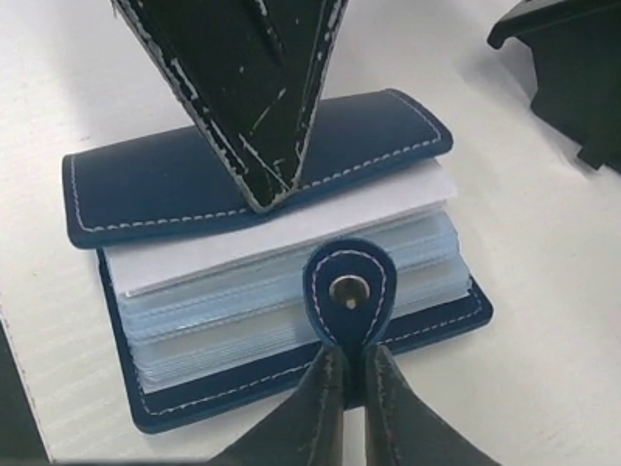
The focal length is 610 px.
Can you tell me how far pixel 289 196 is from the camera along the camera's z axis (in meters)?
0.162

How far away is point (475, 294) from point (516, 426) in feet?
0.140

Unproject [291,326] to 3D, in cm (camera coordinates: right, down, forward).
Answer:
(-0.5, 2.6, 16.7)

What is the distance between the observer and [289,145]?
15.5 cm

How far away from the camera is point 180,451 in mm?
167

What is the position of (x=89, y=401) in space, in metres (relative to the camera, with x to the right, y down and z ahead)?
(-0.062, 0.047, 0.172)

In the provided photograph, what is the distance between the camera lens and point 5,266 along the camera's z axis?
0.622ft

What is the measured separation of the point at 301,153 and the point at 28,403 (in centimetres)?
10.3

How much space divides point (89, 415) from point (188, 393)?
0.032m

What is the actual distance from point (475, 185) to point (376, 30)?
0.266 feet

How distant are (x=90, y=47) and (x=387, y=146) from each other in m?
0.130

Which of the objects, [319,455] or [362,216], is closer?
[319,455]

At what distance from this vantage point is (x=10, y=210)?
19.9 cm

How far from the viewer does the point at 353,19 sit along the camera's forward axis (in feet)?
0.844

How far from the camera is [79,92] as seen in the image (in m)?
0.225

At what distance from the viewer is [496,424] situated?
17.7cm

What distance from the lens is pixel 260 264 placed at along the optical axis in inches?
6.37

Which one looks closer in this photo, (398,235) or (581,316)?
(398,235)

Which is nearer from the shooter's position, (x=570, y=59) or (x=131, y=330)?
(x=131, y=330)

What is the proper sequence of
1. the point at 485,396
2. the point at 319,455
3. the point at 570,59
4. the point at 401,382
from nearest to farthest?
the point at 319,455, the point at 401,382, the point at 485,396, the point at 570,59

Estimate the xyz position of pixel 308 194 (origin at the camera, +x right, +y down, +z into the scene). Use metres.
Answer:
(0.000, -0.010, 0.165)

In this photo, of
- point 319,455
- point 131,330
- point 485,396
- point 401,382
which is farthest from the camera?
point 485,396

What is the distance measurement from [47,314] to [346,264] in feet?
0.305
